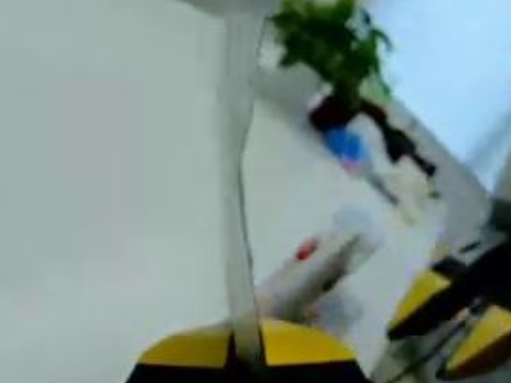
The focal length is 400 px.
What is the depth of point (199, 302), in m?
0.343
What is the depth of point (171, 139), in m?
0.545
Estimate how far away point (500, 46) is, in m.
1.947
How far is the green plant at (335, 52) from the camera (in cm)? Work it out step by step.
Actual span ≈ 29.9 cm
Edge pixels: (321, 3), (351, 107)
Apparent span = √((351 − 321)² + (107 − 3)²) = 108 px
Depth = focal length × actual span ÷ apparent span = 400 × 29.9 ÷ 108 = 110.7 cm
